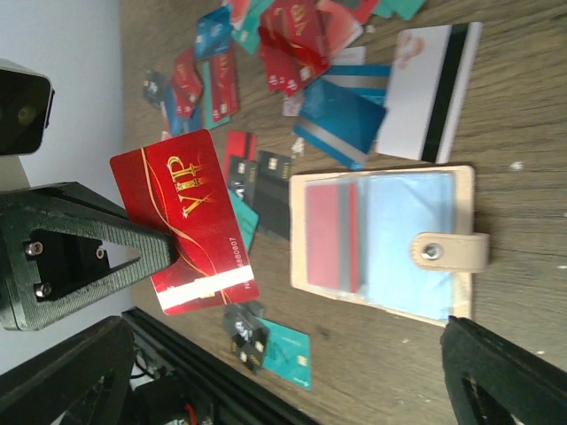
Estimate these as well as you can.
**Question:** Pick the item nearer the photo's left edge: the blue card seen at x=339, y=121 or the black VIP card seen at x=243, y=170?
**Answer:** The black VIP card.

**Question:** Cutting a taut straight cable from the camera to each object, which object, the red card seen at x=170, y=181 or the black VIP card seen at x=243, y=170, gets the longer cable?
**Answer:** The black VIP card.

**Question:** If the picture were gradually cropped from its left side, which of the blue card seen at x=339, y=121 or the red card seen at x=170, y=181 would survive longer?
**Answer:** The blue card.

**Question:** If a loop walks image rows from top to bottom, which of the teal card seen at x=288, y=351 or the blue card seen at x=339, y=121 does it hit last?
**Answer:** The teal card.

